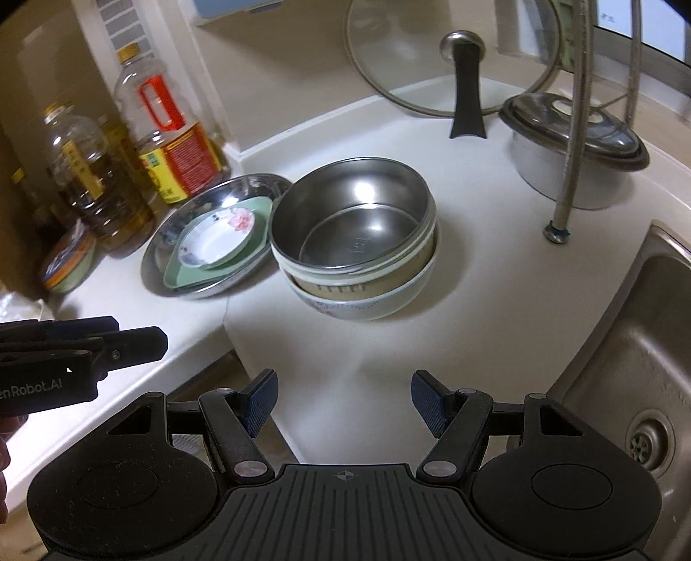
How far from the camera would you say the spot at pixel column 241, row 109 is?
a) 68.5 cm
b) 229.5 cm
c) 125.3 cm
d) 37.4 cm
d
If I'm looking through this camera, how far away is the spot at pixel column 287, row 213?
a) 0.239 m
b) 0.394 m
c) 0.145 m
a
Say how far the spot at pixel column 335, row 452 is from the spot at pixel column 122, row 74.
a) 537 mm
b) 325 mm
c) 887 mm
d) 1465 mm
a
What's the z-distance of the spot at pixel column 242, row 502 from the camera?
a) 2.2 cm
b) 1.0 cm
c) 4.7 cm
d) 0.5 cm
c
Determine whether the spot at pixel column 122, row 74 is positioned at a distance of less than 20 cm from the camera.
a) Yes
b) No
b
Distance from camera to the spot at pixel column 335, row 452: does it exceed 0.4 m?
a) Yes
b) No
b
